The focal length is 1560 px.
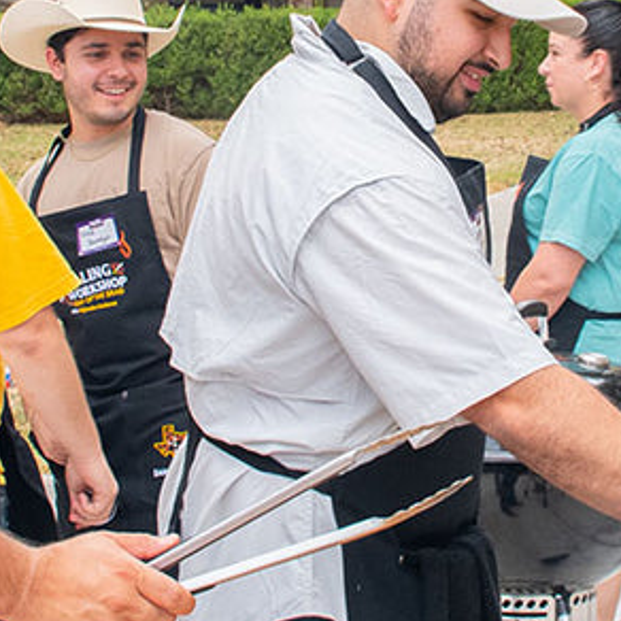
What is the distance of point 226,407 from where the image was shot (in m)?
2.45

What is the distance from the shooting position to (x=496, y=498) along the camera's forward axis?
3.42 meters

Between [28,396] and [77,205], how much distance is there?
863 mm

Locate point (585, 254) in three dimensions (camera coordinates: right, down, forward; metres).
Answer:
(0.77, -0.16, 4.35)

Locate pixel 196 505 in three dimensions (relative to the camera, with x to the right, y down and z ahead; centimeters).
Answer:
(-18, 31, 246)

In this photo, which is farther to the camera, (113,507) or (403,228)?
(113,507)

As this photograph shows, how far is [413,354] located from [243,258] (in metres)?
0.36

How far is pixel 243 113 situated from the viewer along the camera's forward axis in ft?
8.25

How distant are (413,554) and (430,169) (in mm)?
634

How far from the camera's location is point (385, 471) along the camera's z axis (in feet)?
7.89

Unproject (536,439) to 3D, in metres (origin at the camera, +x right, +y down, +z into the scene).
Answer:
(0.31, 0.18, 2.13)

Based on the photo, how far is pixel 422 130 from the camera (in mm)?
2518

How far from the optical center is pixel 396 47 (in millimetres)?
2571

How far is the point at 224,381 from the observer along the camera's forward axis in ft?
8.05

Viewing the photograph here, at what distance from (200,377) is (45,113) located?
17.8 meters

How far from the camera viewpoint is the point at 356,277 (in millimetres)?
2160

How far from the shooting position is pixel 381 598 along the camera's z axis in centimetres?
245

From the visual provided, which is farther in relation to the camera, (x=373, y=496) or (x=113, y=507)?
(x=113, y=507)

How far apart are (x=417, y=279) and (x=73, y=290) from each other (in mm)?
1872

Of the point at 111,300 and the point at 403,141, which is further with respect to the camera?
the point at 111,300

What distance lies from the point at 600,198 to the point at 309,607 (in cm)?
225
